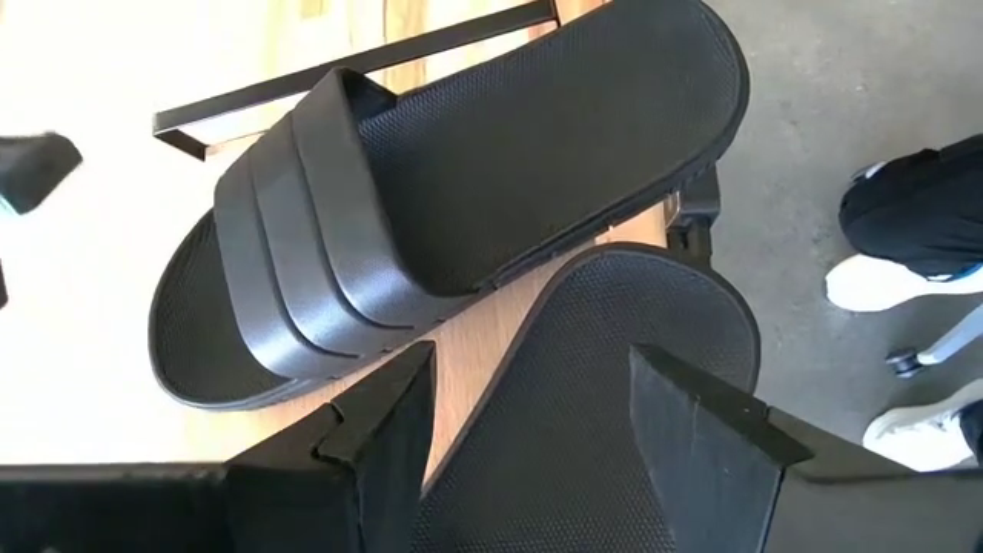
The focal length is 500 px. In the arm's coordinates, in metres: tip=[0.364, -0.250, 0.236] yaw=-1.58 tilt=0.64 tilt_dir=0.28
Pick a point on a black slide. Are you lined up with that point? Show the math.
Black slide: pixel (401, 198)
Where the gripper would land, going straight down: (587, 400)
Gap right in the picture ≈ -0.078 m
Gap up in the picture ≈ 0.092 m
Picture right, in the arm's axes = (cos(yaw), sin(yaw)) = (cos(-1.58), sin(-1.58)) = (-0.009, -1.000)
Picture up, in the arm's axes = (-sin(yaw), cos(yaw)) = (1.000, -0.009)
Move = gap right · picture right + gap up · picture up = -0.078 · (-0.009, -1.000) + 0.092 · (1.000, -0.009) = (0.093, 0.077) m
Goal = tip + move = (0.364, -0.250) + (0.093, 0.077) = (0.457, -0.173) m
Length of the move = √(0.093² + 0.077²) = 0.121 m
Lined up (within 0.02 m)? 0.121 ≥ 0.02, so no
